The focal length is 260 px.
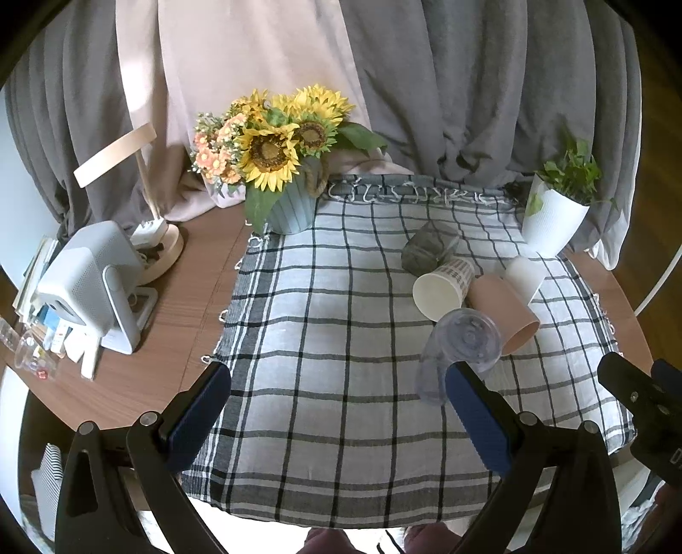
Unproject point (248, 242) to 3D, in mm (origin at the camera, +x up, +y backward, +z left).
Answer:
(94, -498, 179)

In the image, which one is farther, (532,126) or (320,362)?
(532,126)

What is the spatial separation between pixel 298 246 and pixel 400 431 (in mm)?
358

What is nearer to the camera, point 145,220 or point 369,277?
point 369,277

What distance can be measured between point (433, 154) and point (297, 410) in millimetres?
553

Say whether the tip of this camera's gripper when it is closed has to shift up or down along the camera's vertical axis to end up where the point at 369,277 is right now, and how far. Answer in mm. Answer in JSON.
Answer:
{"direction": "up", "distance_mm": 54}

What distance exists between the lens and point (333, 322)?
1.211 feet

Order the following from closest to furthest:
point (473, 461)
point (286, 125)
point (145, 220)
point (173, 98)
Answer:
point (473, 461) < point (286, 125) < point (173, 98) < point (145, 220)

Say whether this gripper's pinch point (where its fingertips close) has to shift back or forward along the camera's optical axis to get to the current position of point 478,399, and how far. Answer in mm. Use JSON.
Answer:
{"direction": "back", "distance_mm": 54}

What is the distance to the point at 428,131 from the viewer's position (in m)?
0.45

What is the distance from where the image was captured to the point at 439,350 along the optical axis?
0.21 m

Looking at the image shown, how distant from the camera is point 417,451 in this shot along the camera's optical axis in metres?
0.25

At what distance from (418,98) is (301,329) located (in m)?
0.47

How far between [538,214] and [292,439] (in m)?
0.58

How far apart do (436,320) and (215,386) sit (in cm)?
32.4

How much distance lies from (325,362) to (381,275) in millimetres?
174

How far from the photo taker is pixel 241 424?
0.28m

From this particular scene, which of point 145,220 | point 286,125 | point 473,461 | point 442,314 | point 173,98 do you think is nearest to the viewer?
point 473,461

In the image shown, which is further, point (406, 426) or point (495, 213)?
point (495, 213)

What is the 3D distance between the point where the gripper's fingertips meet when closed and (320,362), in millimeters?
210

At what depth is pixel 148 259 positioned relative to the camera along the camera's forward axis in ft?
1.45

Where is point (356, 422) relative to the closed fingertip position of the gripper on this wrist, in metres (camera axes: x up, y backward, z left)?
(-0.120, -0.146, -0.021)

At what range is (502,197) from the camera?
1.768ft

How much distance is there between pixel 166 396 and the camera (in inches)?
11.74

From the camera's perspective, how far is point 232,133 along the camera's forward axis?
11.05 inches

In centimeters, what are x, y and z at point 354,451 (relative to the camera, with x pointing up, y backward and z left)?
(-18.2, -25.3, -1.8)

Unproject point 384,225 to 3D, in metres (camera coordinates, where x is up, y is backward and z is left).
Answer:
(0.130, -0.513, -0.093)
